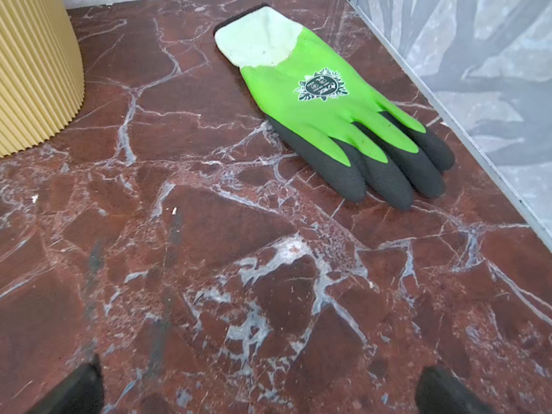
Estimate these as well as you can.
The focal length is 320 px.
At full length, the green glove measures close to 24.1 centimetres.
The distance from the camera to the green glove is 26.6 centimetres.
